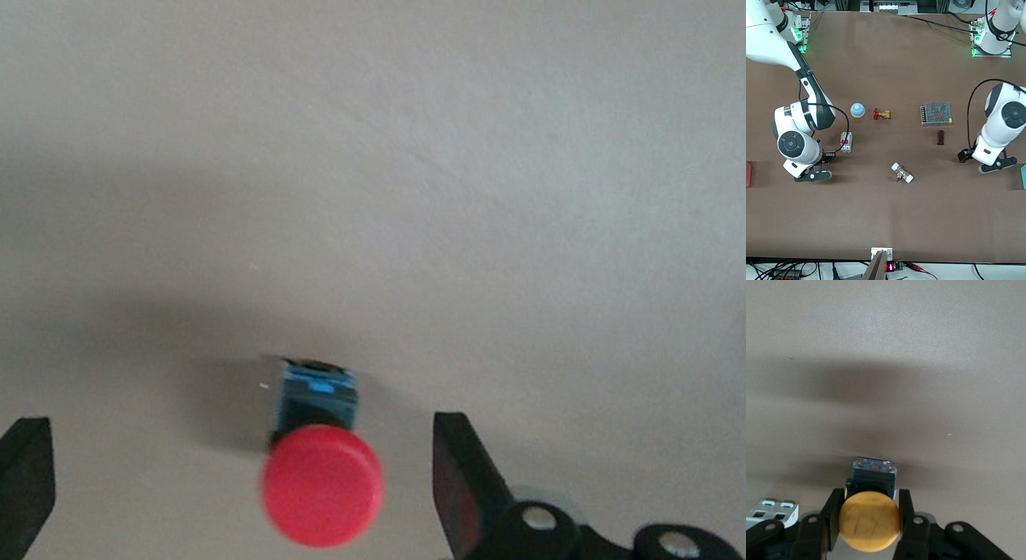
Question: How far left/right must the TCP travel to sit in line with the red button at pixel 323,480? Give it in centimeters.
Answer: 2.2 cm to the right

Question: How much approach distance remains between the fingertips and the red button at pixel 323,480? Give it in centimeters.
Answer: 3.9 cm

